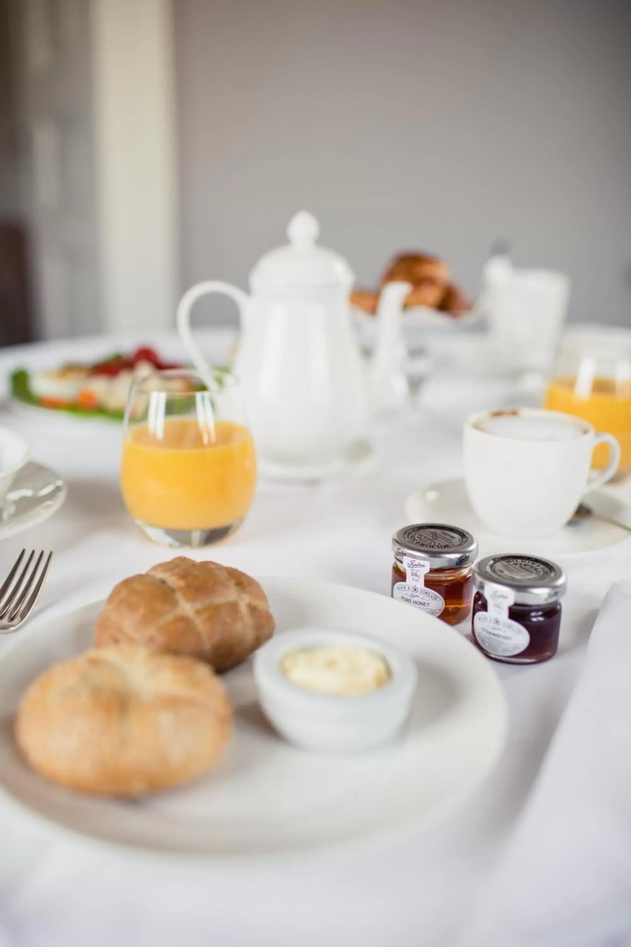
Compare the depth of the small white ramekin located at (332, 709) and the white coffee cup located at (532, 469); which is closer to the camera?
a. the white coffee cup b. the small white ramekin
b

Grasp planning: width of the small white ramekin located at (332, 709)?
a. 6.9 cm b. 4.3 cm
a

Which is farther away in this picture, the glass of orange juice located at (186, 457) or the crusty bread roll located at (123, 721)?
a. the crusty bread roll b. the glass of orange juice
b

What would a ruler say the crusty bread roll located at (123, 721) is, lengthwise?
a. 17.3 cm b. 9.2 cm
b

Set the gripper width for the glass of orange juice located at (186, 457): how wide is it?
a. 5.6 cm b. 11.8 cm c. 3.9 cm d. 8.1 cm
d

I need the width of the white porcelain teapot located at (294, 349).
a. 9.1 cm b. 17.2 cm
b

